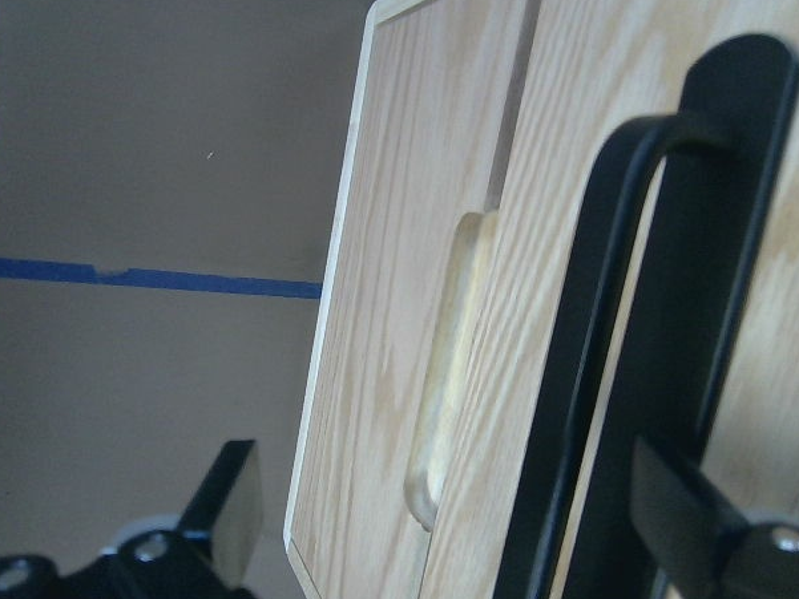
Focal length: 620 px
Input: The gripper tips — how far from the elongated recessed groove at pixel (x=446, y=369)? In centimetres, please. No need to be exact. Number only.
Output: 9
